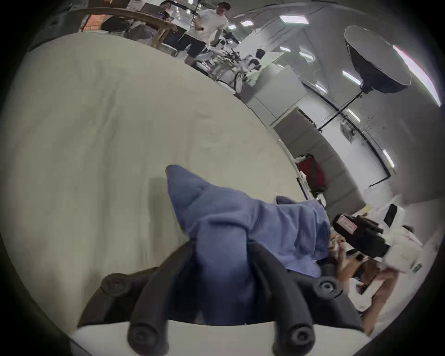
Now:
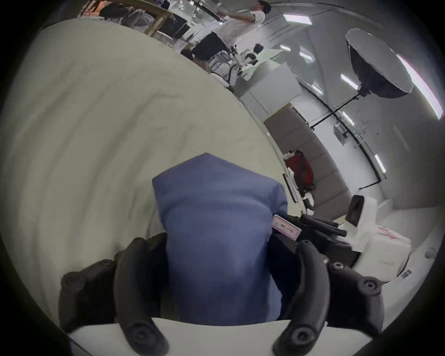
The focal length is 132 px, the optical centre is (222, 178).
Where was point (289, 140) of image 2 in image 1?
[299, 144]
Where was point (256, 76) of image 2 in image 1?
[261, 81]
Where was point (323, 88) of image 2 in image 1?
[326, 87]
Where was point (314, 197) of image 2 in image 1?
[326, 198]
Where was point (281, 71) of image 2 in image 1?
[284, 74]
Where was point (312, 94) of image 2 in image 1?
[316, 94]
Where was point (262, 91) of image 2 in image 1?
[267, 96]
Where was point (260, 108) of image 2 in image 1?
[268, 113]
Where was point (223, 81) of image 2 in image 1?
[229, 88]
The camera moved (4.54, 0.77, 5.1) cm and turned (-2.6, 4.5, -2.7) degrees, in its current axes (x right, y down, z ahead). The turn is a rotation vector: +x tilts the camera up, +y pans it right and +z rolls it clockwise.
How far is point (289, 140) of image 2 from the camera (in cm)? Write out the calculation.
In image 1: (299, 144)
Lens distortion: too large to triangulate
Estimated depth ≈ 102.5 cm
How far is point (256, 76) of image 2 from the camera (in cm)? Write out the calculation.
In image 1: (261, 81)
Lens distortion: too large to triangulate
Estimated depth ≈ 258.8 cm
